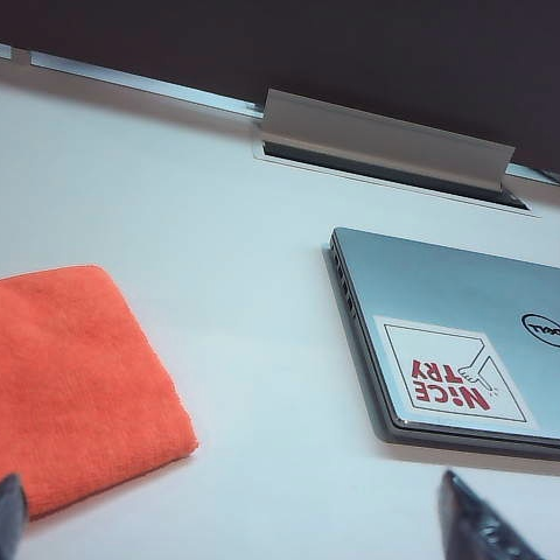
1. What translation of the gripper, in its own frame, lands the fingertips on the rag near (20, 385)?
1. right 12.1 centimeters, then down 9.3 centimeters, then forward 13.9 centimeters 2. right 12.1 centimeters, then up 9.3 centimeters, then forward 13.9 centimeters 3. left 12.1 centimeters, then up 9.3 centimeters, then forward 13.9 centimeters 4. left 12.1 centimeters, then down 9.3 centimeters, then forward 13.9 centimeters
4
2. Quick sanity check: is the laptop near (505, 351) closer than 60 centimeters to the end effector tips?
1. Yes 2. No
1
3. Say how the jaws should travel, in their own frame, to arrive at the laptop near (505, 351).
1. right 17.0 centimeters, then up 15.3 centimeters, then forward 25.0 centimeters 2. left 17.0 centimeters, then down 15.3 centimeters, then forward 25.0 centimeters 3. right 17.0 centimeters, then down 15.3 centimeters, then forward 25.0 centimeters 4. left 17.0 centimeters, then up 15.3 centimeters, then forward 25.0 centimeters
3
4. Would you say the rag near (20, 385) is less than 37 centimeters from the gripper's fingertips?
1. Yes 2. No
1
